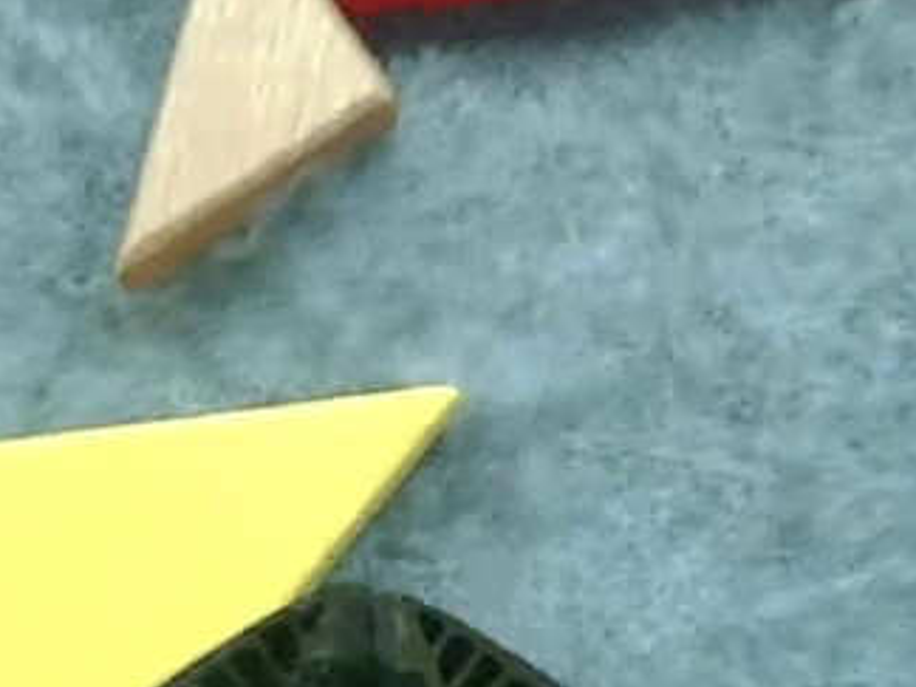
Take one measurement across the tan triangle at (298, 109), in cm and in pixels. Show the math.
Actual size: about 2.3 cm
Edge pixels: (170, 74), (377, 132)
Apparent size = sqrt((377 - 170)^2 + (132 - 74)^2) = 215 px
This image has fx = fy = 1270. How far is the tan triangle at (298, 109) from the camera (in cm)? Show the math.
Depth = focal length * actual size / apparent size = 1270 * 2.3 / 215 = 13.6 cm
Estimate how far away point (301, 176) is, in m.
0.139
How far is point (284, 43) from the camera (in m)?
0.138
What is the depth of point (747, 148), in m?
0.144
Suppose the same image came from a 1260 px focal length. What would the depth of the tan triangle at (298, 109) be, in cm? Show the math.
Depth = focal length * actual size / apparent size = 1260 * 2.3 / 215 = 13.5 cm
